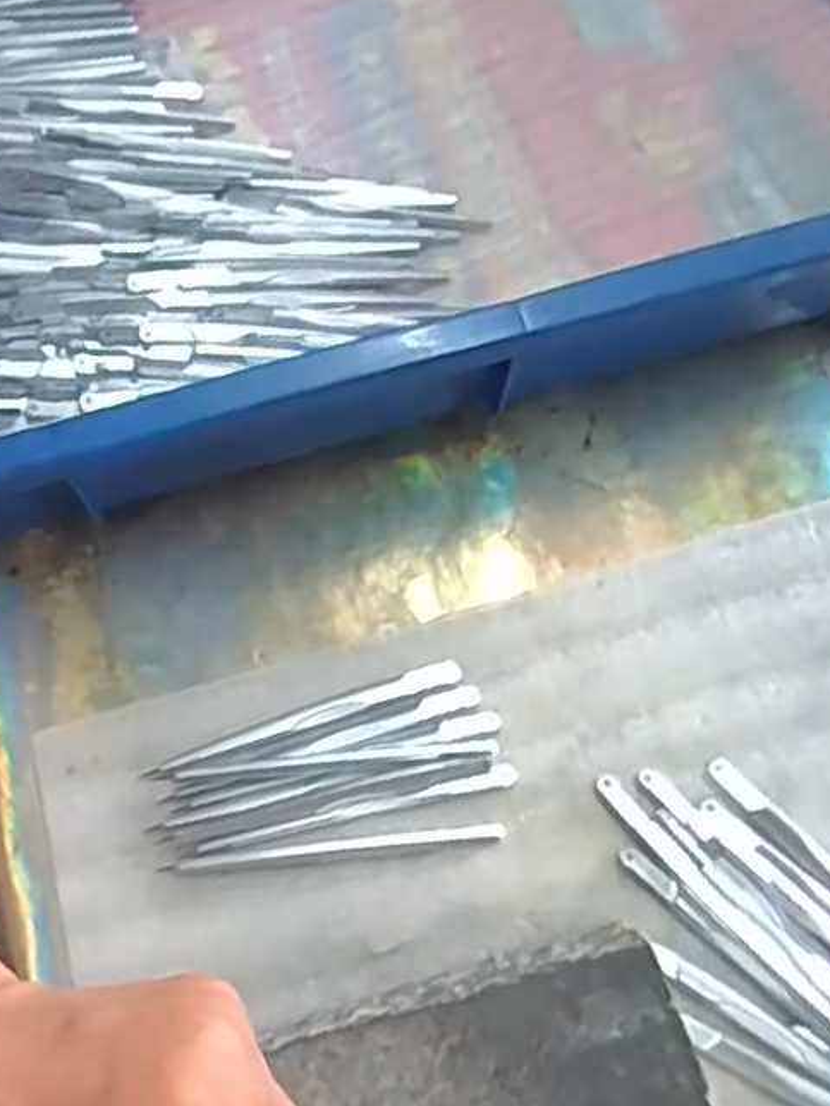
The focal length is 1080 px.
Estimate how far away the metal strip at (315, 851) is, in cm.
34.3
